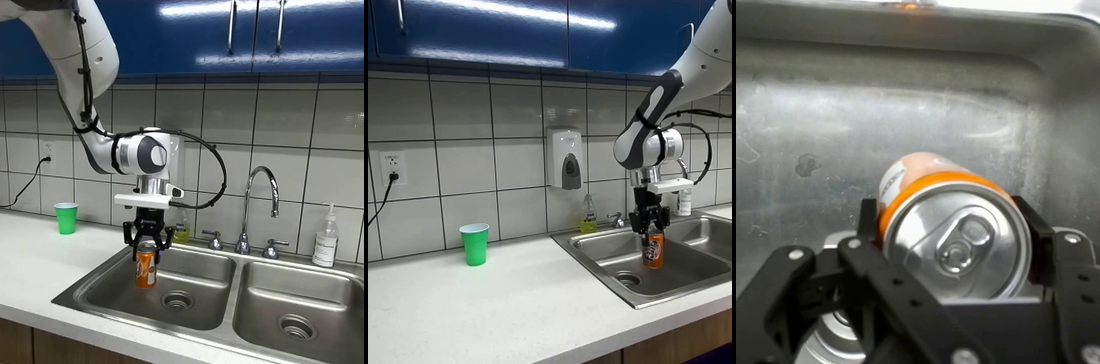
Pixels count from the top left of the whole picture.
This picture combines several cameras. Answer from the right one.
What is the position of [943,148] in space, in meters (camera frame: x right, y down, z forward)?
(0.023, -0.032, 0.361)

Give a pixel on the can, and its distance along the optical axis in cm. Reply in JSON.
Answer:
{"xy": [958, 243], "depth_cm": 14.7}

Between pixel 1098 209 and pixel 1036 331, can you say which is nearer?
pixel 1036 331

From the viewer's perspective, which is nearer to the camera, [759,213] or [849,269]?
[849,269]

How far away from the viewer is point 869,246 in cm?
12.2

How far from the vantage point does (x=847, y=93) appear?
13.36 inches

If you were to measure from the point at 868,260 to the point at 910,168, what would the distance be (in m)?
0.080

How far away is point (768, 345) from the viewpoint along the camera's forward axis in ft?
0.263

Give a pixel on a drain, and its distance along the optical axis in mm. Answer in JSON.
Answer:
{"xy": [834, 338], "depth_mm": 387}

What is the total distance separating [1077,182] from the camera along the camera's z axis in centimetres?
32.5

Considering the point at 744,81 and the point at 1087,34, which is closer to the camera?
the point at 1087,34

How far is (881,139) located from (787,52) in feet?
0.380

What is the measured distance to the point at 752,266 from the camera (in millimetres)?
356

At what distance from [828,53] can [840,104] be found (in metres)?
0.047

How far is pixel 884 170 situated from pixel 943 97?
8.8 cm

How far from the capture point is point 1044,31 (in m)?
0.261

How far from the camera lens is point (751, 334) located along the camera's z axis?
81mm

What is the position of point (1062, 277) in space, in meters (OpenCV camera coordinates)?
(0.038, 0.025, 0.103)

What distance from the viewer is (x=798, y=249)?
11.5 cm
